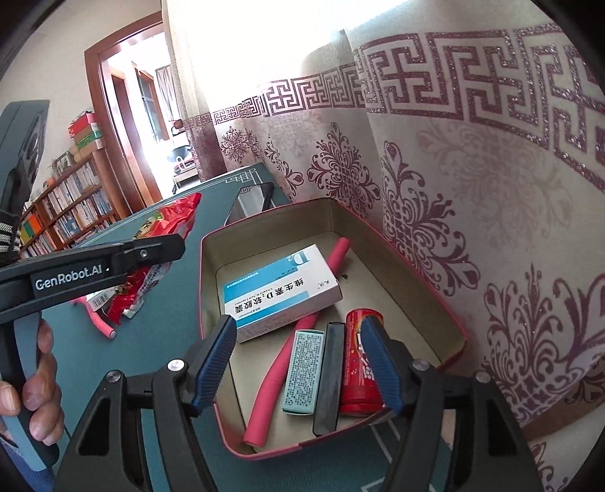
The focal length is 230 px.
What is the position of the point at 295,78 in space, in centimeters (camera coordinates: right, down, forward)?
(-0.4, -24.1, 24.4)

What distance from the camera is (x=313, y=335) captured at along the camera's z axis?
0.175 m

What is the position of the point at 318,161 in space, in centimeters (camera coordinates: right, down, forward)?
(3.0, -14.3, 32.0)

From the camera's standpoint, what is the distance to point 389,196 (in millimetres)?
173

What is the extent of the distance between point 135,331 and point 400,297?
0.332m

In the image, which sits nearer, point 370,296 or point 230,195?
point 370,296

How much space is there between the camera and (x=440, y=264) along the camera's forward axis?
144 mm

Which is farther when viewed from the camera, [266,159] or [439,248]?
[266,159]

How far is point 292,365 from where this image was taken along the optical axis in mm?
163

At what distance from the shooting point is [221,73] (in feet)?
1.940

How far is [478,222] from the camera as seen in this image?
0.102 meters

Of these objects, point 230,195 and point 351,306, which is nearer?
point 351,306

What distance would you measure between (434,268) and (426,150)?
0.284 ft

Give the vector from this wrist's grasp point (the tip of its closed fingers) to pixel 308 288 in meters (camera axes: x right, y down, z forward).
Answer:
(0.008, -0.010, 0.078)

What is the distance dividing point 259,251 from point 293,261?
0.303ft

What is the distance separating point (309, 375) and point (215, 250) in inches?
7.72

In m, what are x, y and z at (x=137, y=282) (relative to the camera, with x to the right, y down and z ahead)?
(-0.109, 0.016, 0.129)

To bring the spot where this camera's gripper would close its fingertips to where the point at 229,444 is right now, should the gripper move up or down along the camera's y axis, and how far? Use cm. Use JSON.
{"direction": "down", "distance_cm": 7.6}

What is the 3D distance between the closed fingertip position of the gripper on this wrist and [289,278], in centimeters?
9.5

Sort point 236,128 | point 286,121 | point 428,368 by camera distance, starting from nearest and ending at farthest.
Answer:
point 428,368 → point 286,121 → point 236,128

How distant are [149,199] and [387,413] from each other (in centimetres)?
229.8

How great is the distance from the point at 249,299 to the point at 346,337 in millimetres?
98

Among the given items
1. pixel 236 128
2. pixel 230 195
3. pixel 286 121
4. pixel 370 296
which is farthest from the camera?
pixel 236 128

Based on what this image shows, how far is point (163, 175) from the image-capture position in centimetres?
292.0

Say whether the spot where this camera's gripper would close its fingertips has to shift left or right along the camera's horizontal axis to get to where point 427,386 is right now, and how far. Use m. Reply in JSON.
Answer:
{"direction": "right", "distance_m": 0.042}

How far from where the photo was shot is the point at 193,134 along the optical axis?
84.8cm

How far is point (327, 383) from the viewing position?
15.2 centimetres
